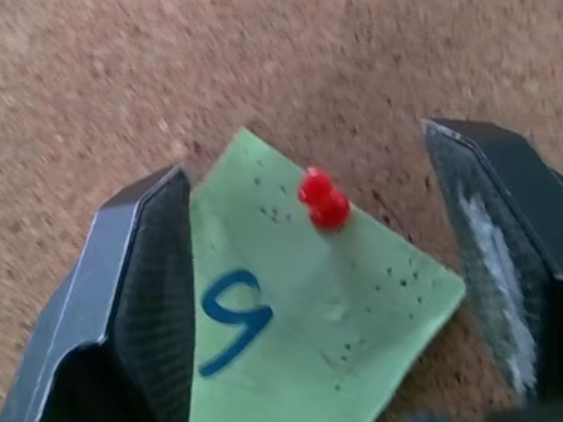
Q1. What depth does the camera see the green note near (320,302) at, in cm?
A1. I'd say 11.5cm.

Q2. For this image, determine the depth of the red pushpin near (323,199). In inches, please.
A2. Around 4.5in.

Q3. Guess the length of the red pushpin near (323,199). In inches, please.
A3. Approximately 0.5in.

